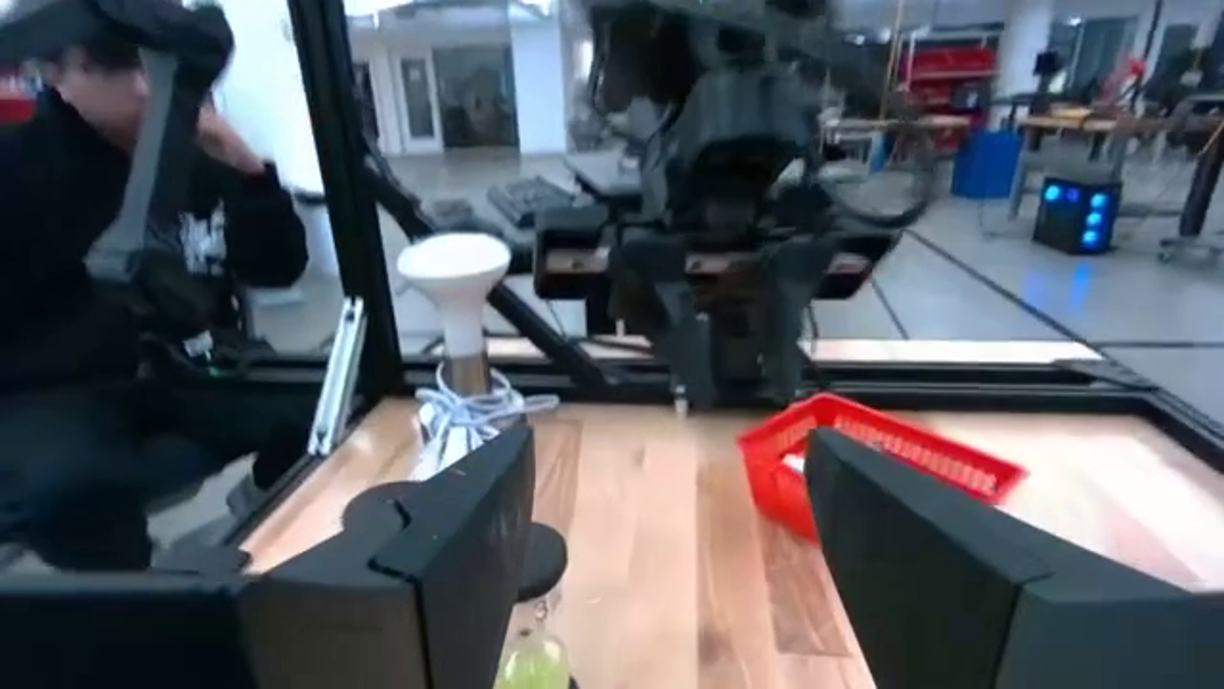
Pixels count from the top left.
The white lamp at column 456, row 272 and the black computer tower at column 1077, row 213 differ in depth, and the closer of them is the white lamp.
